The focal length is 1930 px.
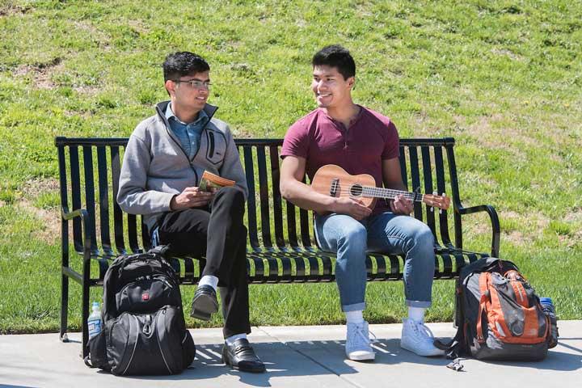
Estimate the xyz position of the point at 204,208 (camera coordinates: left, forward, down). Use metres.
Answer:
(0.49, 10.80, 0.08)

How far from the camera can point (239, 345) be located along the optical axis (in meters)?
9.65

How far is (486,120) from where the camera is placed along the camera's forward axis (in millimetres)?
26078

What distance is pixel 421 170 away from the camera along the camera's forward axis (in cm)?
2297

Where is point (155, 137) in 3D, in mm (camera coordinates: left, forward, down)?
(761, 10852, -316)

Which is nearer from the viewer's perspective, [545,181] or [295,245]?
[295,245]

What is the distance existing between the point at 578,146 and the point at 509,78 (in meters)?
4.15

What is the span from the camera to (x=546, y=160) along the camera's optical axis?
24.2 m

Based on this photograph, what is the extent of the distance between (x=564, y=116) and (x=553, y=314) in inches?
663

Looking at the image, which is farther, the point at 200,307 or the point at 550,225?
the point at 550,225

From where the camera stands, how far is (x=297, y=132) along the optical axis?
1138 centimetres

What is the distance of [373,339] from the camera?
11516 mm

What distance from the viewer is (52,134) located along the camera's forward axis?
22719mm

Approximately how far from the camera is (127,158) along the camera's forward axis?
10687 mm

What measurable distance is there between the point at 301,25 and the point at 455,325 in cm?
1894

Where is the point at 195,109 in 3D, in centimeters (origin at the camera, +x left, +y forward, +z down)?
(55, 1102, -48)

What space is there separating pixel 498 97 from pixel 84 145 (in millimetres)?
16711

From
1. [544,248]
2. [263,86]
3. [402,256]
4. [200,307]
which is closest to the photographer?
[200,307]

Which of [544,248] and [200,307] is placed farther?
[544,248]

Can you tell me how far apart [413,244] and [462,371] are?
3.34 ft

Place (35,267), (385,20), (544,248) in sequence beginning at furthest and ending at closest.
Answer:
(385,20) → (544,248) → (35,267)

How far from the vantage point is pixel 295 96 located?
25844 millimetres

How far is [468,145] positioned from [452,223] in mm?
4001
